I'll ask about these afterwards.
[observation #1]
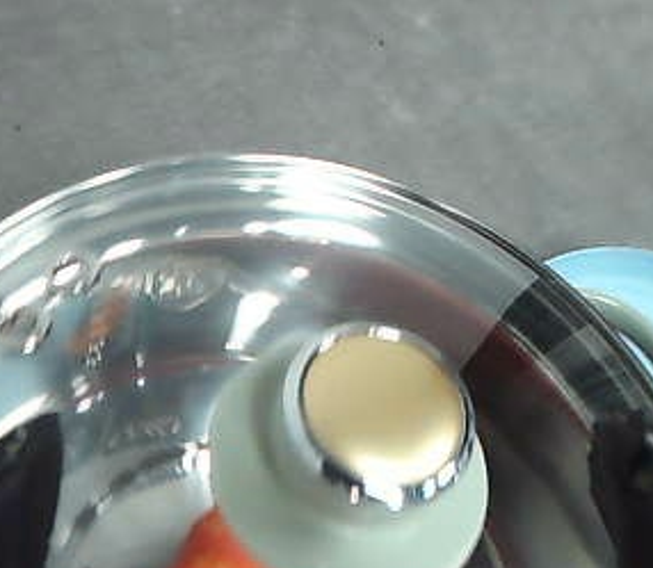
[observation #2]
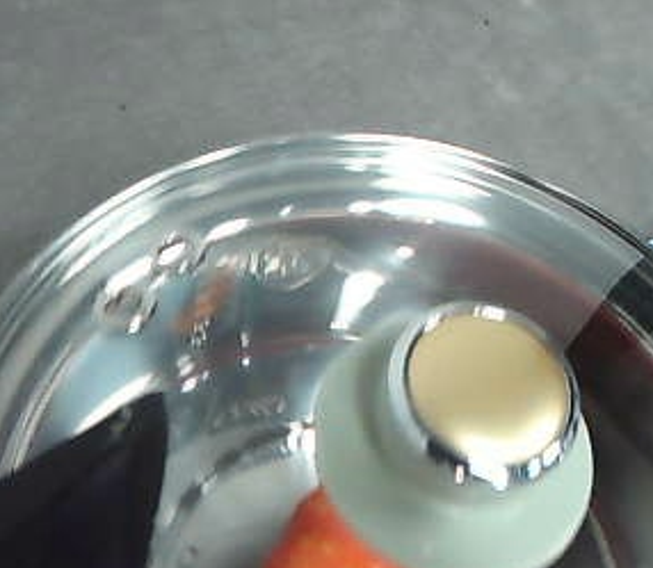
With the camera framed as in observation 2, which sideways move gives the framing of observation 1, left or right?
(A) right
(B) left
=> (A) right
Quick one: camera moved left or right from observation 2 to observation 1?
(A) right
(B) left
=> (A) right
